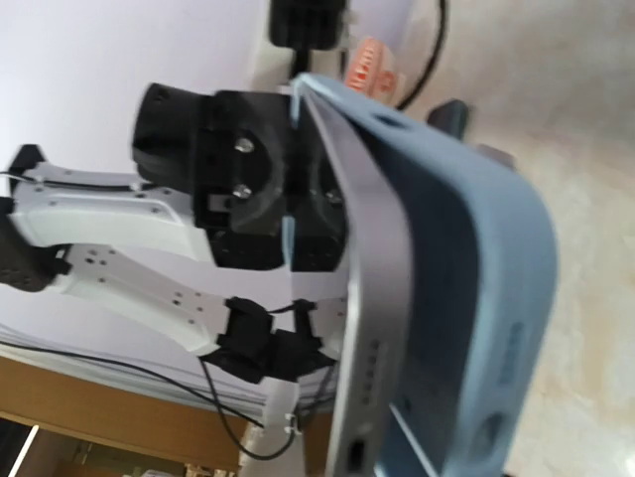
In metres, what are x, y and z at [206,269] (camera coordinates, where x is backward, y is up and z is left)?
(-0.821, -0.051, 0.174)

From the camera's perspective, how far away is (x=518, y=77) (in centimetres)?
35.1

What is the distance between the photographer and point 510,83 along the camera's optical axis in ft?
1.183

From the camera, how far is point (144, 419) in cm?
161.1

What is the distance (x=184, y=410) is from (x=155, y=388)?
87.3cm

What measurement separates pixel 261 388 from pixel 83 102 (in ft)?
1.879

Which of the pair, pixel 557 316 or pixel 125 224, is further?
pixel 125 224

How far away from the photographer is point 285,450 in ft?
2.107

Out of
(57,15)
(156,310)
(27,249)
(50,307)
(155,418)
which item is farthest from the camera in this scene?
(155,418)

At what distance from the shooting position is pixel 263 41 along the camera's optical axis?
0.822 feet

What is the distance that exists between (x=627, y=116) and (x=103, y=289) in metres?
0.462

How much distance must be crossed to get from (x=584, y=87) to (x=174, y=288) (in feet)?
1.433

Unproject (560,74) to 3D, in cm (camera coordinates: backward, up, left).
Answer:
(-29.9, 10.6, -16.0)

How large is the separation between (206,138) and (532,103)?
0.223m

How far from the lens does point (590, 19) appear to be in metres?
0.277

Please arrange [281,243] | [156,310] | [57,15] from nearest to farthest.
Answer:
1. [281,243]
2. [156,310]
3. [57,15]

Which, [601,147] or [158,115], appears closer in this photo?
[601,147]

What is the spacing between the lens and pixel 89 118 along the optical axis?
710 millimetres

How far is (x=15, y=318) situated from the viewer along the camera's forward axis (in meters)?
0.807

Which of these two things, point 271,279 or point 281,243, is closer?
point 281,243

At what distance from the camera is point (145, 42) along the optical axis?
67.8 cm

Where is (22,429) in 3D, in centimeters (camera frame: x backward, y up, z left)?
(-499.8, -213.2, 324.7)

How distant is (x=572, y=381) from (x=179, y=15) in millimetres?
668
